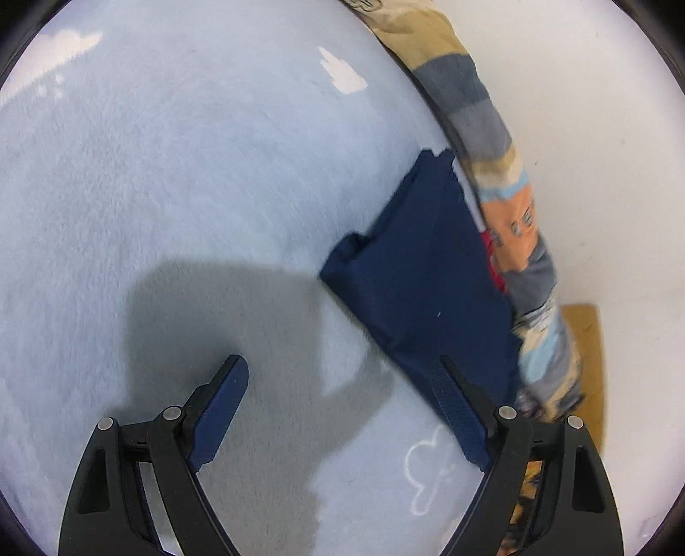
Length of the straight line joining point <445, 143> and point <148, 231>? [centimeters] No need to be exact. 51 centimeters
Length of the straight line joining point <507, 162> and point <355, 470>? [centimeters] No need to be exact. 56 centimeters
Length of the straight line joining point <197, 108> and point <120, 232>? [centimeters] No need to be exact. 8 centimeters
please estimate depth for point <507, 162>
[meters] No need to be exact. 0.41 meters
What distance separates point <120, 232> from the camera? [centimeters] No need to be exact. 8 centimeters
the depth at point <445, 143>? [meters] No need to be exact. 0.42 meters
